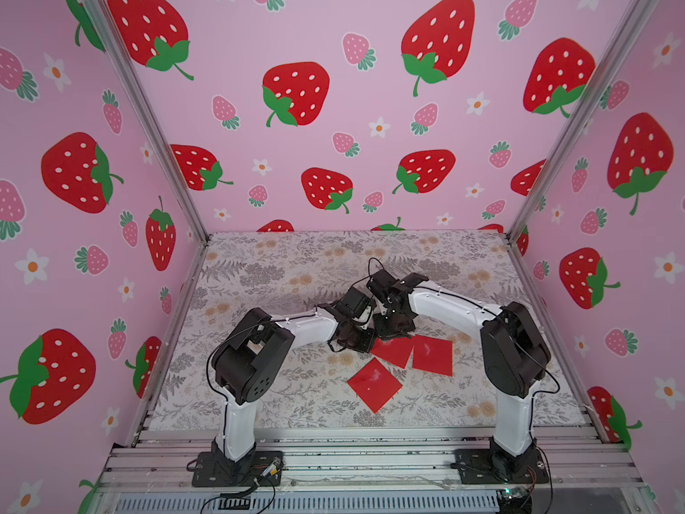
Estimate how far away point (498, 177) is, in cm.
109.1
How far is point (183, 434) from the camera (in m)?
0.82
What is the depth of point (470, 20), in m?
0.76
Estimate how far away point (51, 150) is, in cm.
61.9
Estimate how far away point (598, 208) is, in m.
0.86
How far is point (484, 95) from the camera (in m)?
0.89
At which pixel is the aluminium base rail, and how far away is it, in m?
(326, 470), 0.763 m
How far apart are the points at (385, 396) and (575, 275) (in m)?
0.65
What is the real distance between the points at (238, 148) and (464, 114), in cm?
67.5
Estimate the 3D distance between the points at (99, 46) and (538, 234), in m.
1.39
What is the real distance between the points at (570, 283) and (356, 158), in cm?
75.0
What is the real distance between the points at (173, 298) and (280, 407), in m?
0.52
